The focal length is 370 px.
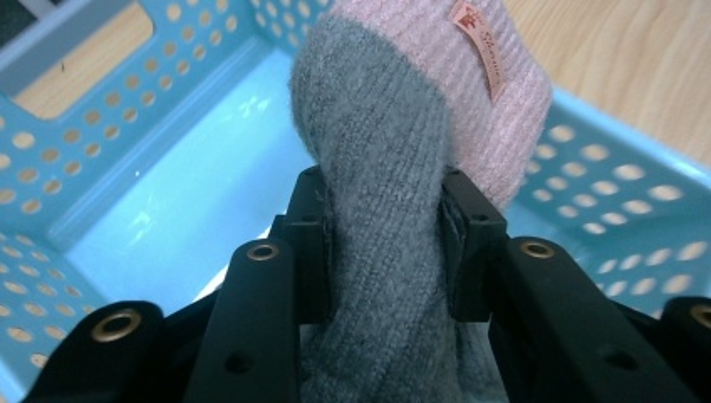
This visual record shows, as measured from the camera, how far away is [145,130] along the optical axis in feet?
0.774

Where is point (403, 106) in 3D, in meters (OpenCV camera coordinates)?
(0.012, -0.023, 0.089)

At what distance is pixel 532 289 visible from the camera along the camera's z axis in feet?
0.211

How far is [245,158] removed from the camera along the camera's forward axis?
0.237 metres

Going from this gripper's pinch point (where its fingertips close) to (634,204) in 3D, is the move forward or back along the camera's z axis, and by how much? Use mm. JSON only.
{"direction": "forward", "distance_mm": 54}

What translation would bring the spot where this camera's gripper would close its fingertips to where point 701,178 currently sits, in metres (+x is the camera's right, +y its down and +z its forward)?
(0.121, -0.004, 0.024)

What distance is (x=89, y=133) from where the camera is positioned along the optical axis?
20.8cm

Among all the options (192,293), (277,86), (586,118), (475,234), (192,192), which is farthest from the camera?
(277,86)

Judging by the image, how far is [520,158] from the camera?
0.395 ft

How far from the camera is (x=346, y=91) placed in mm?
92

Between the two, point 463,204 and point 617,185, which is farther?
point 617,185

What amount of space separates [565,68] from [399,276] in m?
0.242

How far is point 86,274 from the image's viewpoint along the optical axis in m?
0.213

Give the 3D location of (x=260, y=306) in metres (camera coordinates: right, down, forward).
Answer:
(-0.016, 0.017, 0.060)

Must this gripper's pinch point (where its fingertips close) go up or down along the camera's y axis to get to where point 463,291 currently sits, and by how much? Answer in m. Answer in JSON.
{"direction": "down", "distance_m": 0.025}

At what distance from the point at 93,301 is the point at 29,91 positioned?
0.171 m

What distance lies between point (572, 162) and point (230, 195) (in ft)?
0.621

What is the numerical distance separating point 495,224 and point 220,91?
0.229 m

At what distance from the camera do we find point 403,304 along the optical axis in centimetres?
8.6

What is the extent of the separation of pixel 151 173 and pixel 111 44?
0.121m

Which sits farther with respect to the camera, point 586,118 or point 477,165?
point 586,118

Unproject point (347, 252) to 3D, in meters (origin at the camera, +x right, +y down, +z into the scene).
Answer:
(-0.002, 0.012, 0.089)

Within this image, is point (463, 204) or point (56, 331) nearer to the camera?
point (463, 204)

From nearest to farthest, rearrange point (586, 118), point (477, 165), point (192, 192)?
1. point (477, 165)
2. point (586, 118)
3. point (192, 192)

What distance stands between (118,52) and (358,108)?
270 millimetres

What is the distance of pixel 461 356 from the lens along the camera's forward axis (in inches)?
3.64

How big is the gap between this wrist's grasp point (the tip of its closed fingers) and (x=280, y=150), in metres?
0.144
